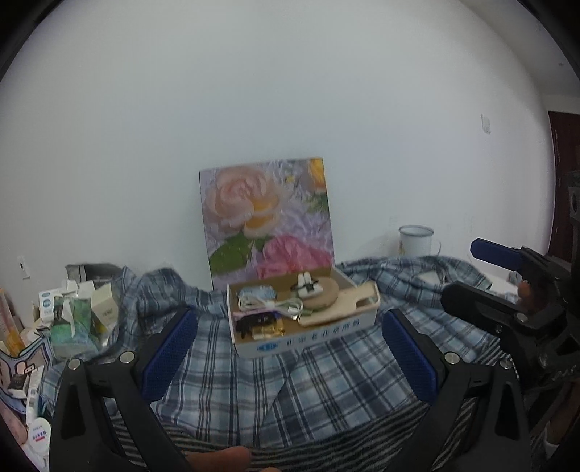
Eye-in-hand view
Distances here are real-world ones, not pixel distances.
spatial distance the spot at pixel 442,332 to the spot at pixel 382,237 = 392 mm
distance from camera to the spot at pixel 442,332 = 293 mm
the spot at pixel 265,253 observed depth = 504 mm
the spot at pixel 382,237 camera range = 645 mm
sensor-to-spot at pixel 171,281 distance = 456 mm
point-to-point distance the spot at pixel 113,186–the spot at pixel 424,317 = 764 mm
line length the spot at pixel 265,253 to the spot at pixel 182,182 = 265 mm
